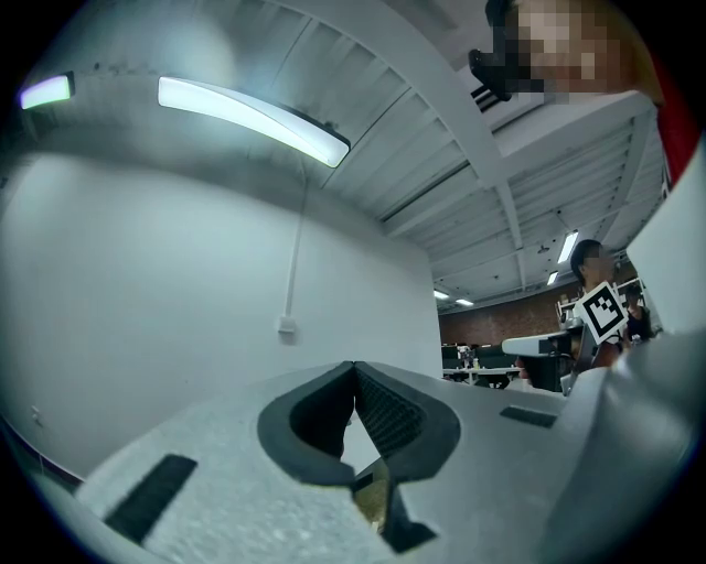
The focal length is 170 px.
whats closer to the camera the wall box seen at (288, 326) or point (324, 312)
wall box seen at (288, 326)
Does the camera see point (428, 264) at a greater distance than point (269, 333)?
yes
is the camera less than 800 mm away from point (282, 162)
no
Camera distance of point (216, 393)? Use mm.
621
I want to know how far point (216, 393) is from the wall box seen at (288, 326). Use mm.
557
